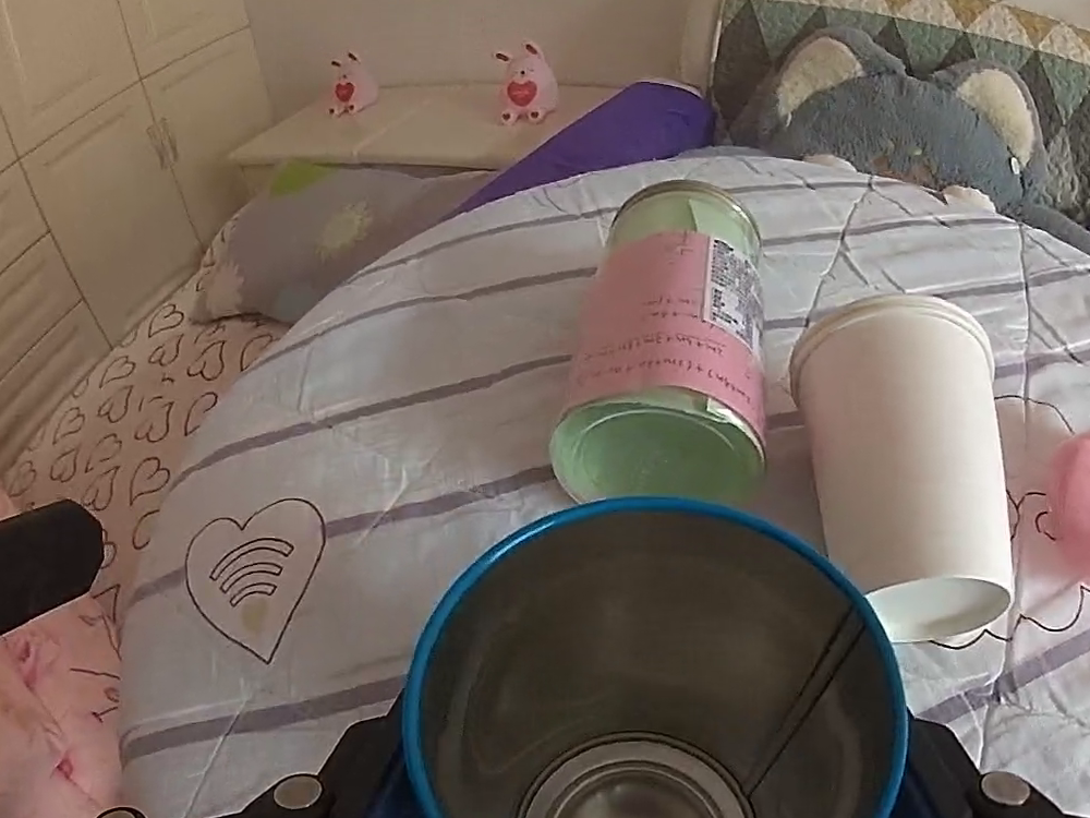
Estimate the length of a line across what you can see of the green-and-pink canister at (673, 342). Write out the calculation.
Physical span ≈ 5.9 cm
Edge pixels: (577, 340), (760, 345)
Span in the image = √((760 - 577)² + (345 - 340)²) = 183 px
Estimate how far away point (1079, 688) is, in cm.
18.1
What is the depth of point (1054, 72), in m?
0.708
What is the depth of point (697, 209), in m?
0.251
